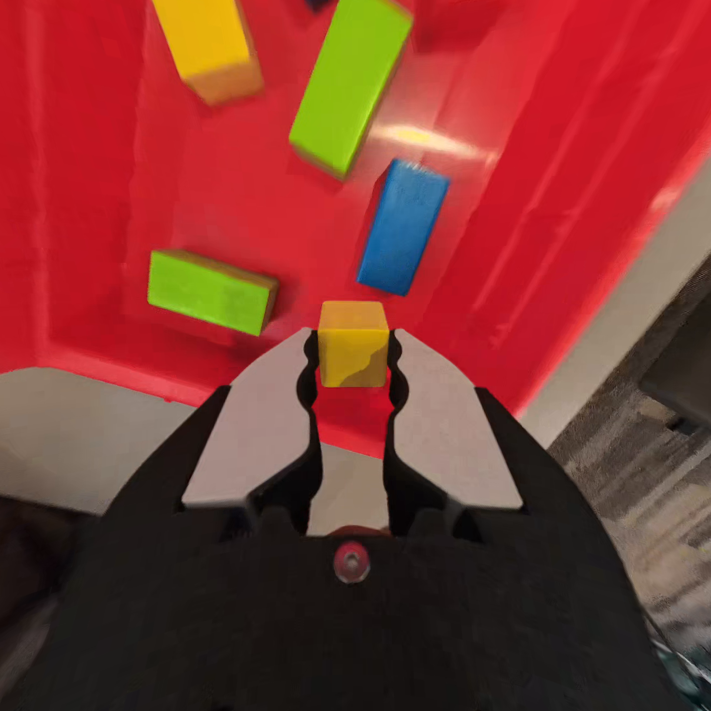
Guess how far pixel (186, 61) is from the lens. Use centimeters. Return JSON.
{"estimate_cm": 12.2}
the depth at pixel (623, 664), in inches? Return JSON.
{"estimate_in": 1.7}
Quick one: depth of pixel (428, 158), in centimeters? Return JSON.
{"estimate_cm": 16.4}
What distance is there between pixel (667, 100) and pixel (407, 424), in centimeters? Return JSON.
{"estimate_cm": 12.5}
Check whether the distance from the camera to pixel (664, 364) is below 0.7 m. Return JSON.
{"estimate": false}
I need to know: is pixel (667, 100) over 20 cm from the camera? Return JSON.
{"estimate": false}
